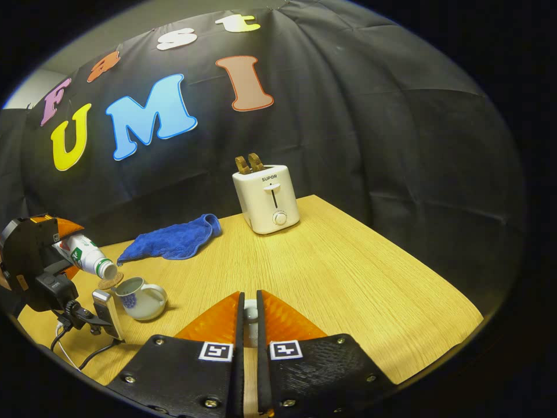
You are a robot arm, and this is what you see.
Is the counter at <336, 278> nearer to the point the photo was taken from than the spot at <285, 220>? -> Yes.
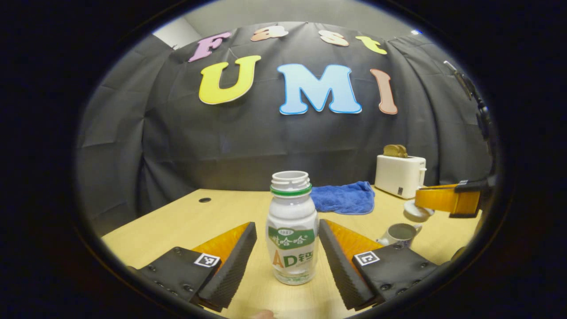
Is the spot at <285, 248> nearer to the point the photo was taken from than the spot at <236, 70>? -> Yes.
